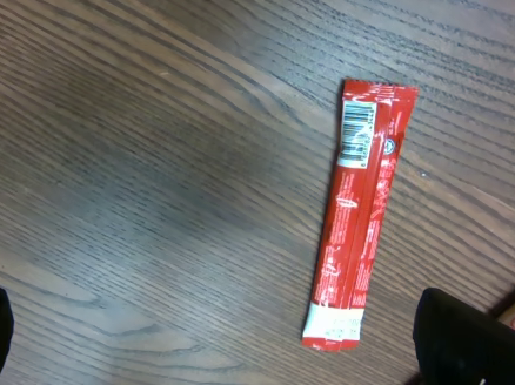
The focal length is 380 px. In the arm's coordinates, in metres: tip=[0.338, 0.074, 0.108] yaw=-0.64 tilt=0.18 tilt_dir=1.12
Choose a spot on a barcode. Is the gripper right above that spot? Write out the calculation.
Barcode: at (359, 114)
Spot straight below the gripper: (213, 178)
Error right in the picture ~ 0.072 m
Error up in the picture ~ 0.036 m
Picture right, in the arm's axes = (cos(yaw), sin(yaw)) = (cos(-0.64), sin(-0.64)) = (0.802, -0.597)
Picture up, in the arm's axes = (-sin(yaw), cos(yaw)) = (0.597, 0.802)
Move = error right * picture right + error up * picture up = 0.072 * (0.802, -0.597) + 0.036 * (0.597, 0.802) = (0.079, -0.014) m
Target = tip + move = (0.338, 0.074) + (0.079, -0.014) = (0.417, 0.060) m
Distance to move = sqrt(0.079**2 + (-0.014)**2) = 0.080 m
Lined up (within 0.02 m)? 0.080 >= 0.02, so no
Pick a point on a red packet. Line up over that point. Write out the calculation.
Red packet: at (379, 103)
Spot straight below the gripper: (213, 178)
Error right in the picture ~ 0.081 m
Error up in the picture ~ 0.042 m
Picture right, in the arm's axes = (cos(yaw), sin(yaw)) = (cos(-0.64), sin(-0.64)) = (0.802, -0.597)
Picture up, in the arm's axes = (-sin(yaw), cos(yaw)) = (0.597, 0.802)
Move = error right * picture right + error up * picture up = 0.081 * (0.802, -0.597) + 0.042 * (0.597, 0.802) = (0.090, -0.015) m
Target = tip + move = (0.338, 0.074) + (0.090, -0.015) = (0.428, 0.059) m
Distance to move = sqrt(0.090**2 + (-0.015)**2) = 0.091 m
Lined up already (within 0.02 m)? 0.091 >= 0.02, so no
